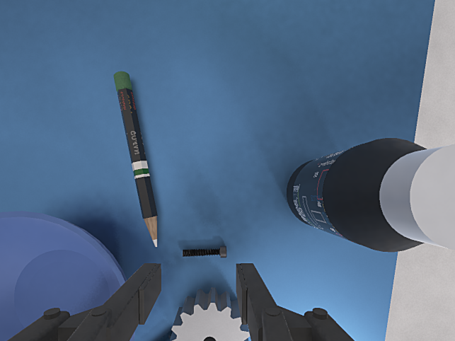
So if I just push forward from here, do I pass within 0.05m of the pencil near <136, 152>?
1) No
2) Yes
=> 1
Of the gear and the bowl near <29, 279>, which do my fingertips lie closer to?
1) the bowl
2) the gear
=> 2
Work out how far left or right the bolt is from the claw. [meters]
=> right: 0.003m
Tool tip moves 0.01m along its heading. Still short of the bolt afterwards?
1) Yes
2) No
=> 1
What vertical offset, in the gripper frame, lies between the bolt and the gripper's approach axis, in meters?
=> up: 0.006m
